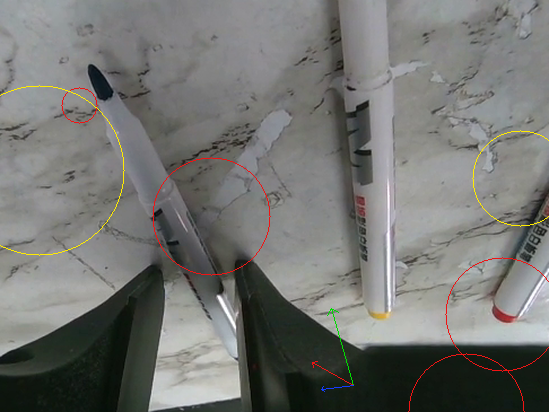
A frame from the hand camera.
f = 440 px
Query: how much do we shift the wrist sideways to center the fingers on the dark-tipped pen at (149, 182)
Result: 0.4 inches left
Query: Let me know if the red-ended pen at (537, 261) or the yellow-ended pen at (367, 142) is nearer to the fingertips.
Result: the yellow-ended pen
